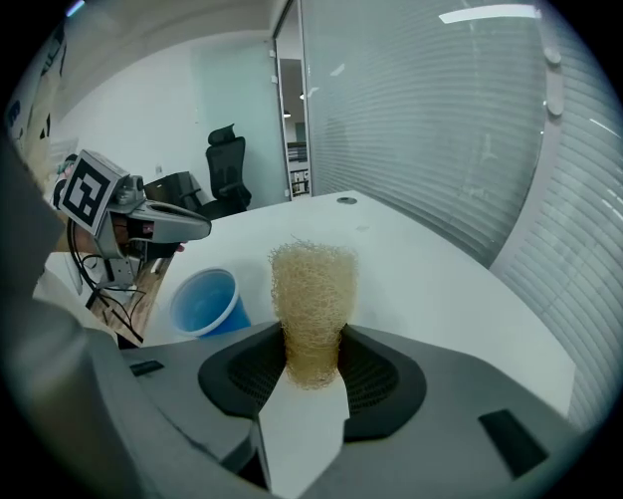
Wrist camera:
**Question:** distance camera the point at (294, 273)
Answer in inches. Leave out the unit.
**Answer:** 3.4

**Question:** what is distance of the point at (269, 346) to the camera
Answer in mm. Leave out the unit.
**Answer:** 82

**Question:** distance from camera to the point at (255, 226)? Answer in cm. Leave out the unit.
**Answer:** 36.4

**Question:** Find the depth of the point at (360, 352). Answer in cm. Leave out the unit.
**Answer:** 7.4

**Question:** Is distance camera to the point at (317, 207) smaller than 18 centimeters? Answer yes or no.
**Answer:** no

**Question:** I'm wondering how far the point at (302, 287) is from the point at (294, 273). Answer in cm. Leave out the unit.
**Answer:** 0.9

